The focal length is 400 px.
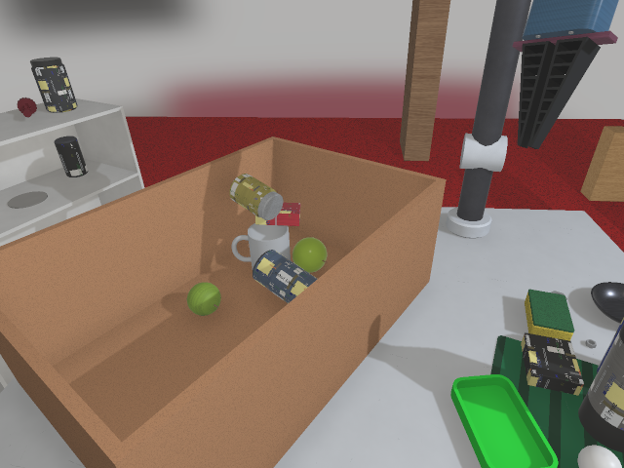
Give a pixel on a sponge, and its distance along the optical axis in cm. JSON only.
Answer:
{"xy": [548, 315], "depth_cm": 66.9}

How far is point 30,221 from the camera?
110.1cm

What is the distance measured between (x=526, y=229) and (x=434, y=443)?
62.1 cm

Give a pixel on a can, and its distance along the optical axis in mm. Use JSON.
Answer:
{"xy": [281, 275], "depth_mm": 710}

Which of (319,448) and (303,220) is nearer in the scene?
(319,448)

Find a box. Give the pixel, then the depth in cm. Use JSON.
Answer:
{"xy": [551, 364], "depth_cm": 59.3}

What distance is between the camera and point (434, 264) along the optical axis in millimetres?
850

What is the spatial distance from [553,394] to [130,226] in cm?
70.0

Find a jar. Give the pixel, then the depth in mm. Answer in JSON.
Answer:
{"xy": [255, 197], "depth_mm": 745}

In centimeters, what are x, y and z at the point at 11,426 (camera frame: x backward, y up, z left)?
(-56.1, -26.7, 41.7)

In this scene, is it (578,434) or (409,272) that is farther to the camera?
(409,272)

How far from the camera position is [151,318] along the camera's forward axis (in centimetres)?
73.1

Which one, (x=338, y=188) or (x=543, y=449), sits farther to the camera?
(x=338, y=188)

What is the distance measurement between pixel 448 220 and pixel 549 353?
1.322 feet

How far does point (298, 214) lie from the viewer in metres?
0.80

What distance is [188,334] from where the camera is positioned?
0.69 meters

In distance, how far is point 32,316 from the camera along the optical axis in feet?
1.96

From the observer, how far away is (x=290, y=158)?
2.885ft

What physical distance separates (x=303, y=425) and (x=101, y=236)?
1.383 feet

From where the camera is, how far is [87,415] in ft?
1.07

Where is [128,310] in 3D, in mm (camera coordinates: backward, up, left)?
(-726, -137, 329)
